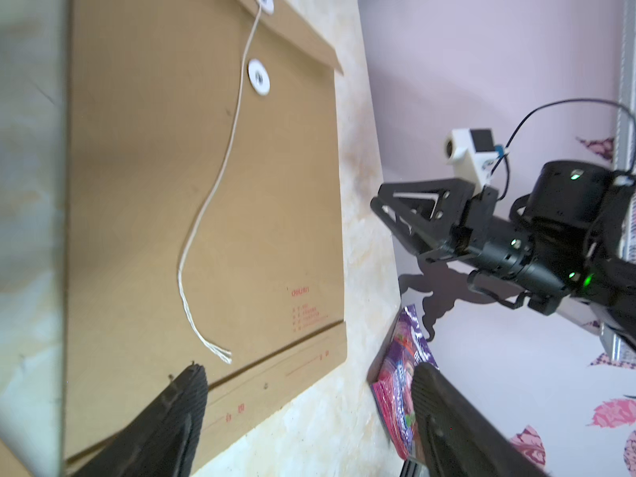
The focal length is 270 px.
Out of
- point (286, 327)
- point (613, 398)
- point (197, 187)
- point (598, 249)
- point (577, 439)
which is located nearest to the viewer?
point (197, 187)

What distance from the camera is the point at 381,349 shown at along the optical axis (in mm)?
392

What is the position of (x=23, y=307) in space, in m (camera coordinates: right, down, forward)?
(-0.116, 0.025, 0.101)

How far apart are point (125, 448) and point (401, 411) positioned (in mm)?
387

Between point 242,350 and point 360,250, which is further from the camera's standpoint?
point 360,250

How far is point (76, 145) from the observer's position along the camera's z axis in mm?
114

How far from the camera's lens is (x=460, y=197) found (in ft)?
0.865

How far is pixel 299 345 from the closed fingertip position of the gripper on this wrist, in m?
0.148

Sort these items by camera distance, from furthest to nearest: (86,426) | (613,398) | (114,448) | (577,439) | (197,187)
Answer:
(577,439)
(613,398)
(197,187)
(86,426)
(114,448)

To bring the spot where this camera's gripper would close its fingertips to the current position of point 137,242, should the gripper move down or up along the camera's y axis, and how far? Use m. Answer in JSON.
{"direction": "up", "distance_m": 0.045}

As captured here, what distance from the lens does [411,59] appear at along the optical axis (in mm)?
442

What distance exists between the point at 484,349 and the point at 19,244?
24.30 inches

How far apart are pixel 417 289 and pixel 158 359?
1.636 feet

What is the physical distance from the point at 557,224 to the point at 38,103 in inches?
15.45

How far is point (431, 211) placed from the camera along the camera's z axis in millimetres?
298

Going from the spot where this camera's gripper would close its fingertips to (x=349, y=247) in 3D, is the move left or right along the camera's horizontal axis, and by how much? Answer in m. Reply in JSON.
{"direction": "right", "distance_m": 0.041}

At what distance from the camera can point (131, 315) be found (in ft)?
0.432

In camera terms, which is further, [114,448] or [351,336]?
[351,336]

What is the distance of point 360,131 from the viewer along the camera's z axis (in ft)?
1.151

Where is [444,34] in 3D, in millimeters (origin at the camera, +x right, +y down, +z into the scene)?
(193, -294, 411)

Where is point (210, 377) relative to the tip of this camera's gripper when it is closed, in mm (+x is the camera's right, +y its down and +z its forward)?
(-63, 34, 70)

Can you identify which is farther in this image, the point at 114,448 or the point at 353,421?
the point at 353,421

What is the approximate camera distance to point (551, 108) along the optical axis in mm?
371

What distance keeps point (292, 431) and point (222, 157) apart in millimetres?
217

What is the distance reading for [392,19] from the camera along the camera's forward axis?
438mm

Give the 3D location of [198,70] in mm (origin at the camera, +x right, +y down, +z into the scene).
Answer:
(-76, -100, 163)

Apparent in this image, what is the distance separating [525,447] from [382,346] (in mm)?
376
